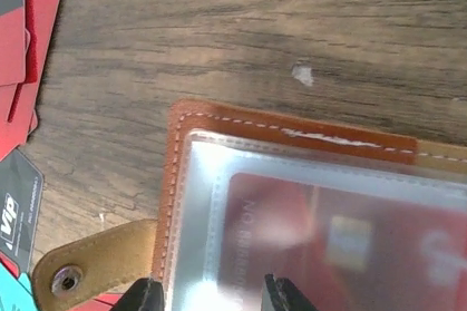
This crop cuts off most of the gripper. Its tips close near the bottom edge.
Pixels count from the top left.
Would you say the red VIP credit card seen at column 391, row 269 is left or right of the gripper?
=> Right.
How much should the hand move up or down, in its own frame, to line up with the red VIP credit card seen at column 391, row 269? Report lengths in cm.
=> 1.3 centimetres up.
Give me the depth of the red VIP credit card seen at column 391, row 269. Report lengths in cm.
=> 8.6 centimetres.
